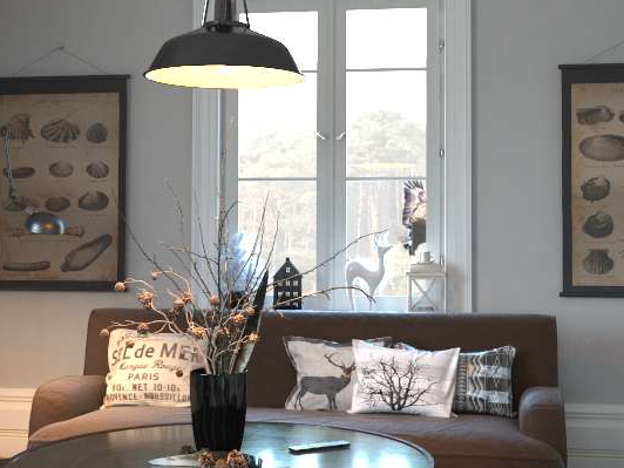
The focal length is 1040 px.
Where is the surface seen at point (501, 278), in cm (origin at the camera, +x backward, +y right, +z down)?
(-513, 94, 22)

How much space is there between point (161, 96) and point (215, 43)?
250cm

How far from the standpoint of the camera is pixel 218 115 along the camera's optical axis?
212 inches

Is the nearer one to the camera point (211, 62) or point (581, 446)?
point (211, 62)

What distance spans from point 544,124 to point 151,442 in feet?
8.60

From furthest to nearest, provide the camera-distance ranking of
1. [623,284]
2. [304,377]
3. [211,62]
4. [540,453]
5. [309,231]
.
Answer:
1. [309,231]
2. [623,284]
3. [304,377]
4. [540,453]
5. [211,62]

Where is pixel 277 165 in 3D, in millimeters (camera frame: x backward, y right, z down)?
(-5383, -178, -353)

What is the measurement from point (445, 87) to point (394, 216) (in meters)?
0.70

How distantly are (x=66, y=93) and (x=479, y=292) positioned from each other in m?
2.39

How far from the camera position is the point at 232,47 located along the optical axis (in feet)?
9.88

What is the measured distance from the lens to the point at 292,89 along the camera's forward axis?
211 inches

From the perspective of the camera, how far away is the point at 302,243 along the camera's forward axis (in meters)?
5.36

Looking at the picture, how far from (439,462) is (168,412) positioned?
1167mm

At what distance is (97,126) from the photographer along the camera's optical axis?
216 inches

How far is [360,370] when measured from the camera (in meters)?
4.36

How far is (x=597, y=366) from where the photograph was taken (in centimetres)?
505

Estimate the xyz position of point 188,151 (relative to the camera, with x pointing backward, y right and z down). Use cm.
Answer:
(-543, -64, -43)

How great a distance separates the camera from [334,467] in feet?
10.2

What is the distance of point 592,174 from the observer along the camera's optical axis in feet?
16.4

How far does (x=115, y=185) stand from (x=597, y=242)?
2.47 m

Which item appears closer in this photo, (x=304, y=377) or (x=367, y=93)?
(x=304, y=377)

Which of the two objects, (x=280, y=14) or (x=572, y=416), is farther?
(x=280, y=14)

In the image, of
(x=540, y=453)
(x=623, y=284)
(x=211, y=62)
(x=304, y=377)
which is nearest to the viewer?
(x=211, y=62)
